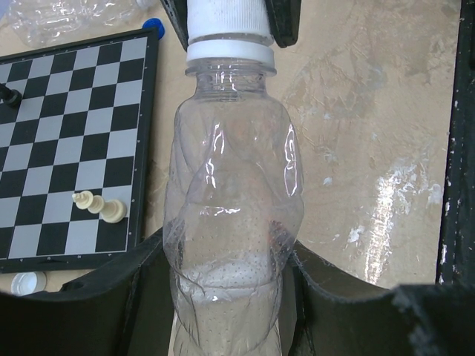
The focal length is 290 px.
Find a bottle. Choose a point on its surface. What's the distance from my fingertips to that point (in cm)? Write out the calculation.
Where the fingertips would meet: pixel (226, 228), depth ≈ 14.8 cm
Bottle: pixel (234, 204), depth ≈ 8.7 cm
Forward = object depth − fingertip depth = 8.7 − 14.8 = -6.1 cm
Right of the fingertips ≈ 0.6 cm
Down from the fingertips ≈ -1.7 cm
Distance = √(forward² + right² + down²) = √((-6.1)² + 0.6² + (-1.7)²) = 6.4 cm
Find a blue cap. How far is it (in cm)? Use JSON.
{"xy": [152, 22], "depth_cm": 40.7}
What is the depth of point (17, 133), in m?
0.371
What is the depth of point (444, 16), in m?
0.338
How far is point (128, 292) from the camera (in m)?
0.074
